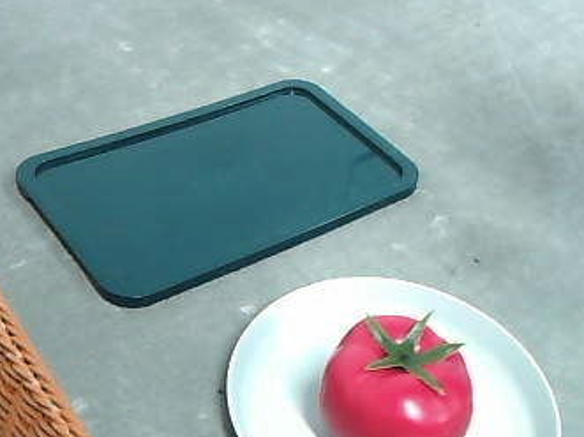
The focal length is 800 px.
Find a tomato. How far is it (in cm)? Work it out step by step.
Pixel: (394, 397)
Edges: (320, 393), (471, 393)
Size in the image = 471 − 320 = 151 px
Actual size ≈ 8.0 cm
Depth = focal length × actual size / size in the image = 800 × 8.0 / 151 = 42.4 cm
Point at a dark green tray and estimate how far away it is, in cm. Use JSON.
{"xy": [163, 205], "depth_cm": 56.3}
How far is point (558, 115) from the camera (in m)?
0.698
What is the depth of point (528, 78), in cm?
73.5
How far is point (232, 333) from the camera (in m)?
0.495
